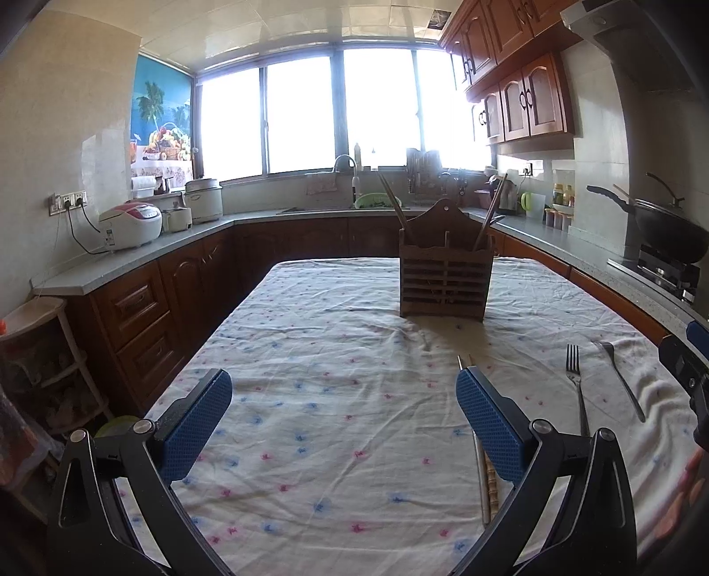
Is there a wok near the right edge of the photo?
Yes, on the stove.
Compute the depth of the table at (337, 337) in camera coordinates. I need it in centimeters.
38.3 cm
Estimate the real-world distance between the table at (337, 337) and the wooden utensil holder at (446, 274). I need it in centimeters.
18.7 cm
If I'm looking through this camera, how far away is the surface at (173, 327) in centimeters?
103.2 cm
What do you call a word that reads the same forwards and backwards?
A word that reads the same in both directions is called a palindrome.
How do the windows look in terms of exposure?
Overexposed and almost pure white.
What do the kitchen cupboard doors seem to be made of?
They seem to be made of reddish-brown wood.
